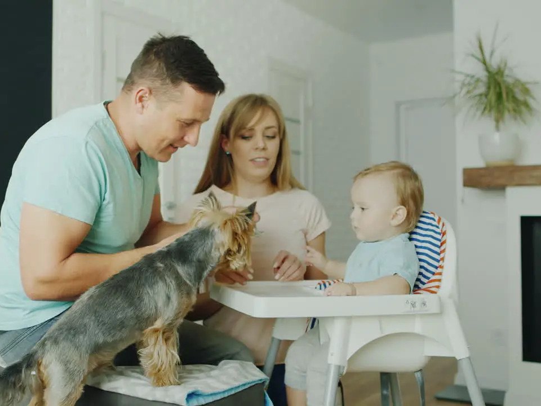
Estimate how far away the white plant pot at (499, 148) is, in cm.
358.2
